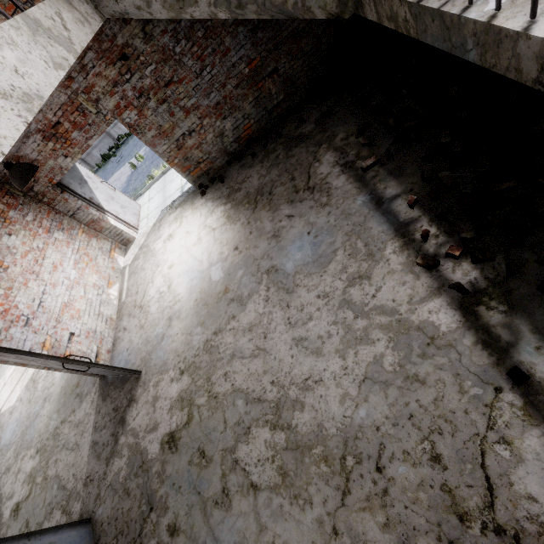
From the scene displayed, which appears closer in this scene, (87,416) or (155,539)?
(155,539)

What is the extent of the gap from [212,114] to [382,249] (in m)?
4.81

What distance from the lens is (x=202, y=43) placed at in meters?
5.00

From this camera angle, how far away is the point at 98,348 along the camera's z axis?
584 cm

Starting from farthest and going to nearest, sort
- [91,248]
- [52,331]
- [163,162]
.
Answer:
1. [163,162]
2. [91,248]
3. [52,331]

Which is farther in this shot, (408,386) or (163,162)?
(163,162)

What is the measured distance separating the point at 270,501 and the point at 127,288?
18.8 ft

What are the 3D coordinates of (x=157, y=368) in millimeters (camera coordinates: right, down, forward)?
(-2082, 1757, 4953)

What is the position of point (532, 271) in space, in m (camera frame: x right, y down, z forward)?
(2.48, 0.00, 2.59)

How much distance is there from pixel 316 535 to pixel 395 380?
167 cm

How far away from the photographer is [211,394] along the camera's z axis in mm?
4039

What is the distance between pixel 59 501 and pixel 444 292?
7126mm

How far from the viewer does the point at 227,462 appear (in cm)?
345

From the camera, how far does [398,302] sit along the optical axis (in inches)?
124

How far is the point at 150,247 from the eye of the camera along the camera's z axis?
23.6 feet

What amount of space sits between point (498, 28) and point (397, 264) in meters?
2.16

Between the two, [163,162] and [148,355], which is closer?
[148,355]

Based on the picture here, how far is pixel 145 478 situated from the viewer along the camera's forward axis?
4.05 metres

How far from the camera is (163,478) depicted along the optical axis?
3875 mm

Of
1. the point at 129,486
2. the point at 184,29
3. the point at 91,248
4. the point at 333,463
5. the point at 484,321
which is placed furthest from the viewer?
the point at 91,248

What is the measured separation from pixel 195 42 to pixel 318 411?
637 centimetres

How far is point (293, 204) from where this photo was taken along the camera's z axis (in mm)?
4828

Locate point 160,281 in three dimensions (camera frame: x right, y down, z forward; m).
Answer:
(-2.54, 0.22, 6.18)
